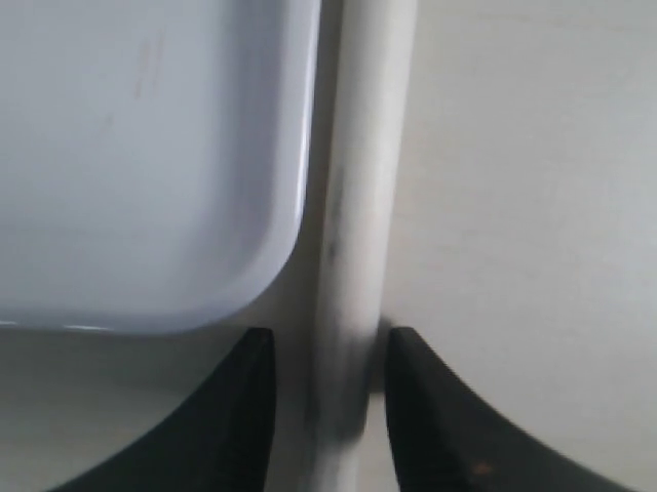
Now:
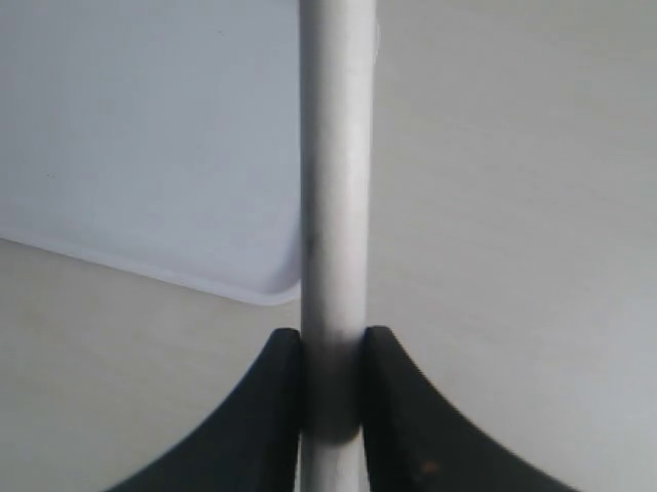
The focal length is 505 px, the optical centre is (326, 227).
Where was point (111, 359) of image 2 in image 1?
out of view
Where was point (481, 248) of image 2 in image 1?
out of view
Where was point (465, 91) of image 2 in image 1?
out of view
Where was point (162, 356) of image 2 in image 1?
out of view
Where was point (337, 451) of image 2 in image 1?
moved
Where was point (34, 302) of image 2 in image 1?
out of view
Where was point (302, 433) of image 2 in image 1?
on the gripper
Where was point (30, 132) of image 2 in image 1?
out of view
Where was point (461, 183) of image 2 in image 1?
out of view
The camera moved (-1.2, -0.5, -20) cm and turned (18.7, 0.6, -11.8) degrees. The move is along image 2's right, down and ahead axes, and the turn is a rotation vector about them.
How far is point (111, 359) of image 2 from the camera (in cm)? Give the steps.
In image 1: out of view, so can't triangulate
Depth ≈ 29.6 cm
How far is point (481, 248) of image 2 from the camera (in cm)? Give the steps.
In image 1: out of view, so can't triangulate
Depth ≈ 30.6 cm
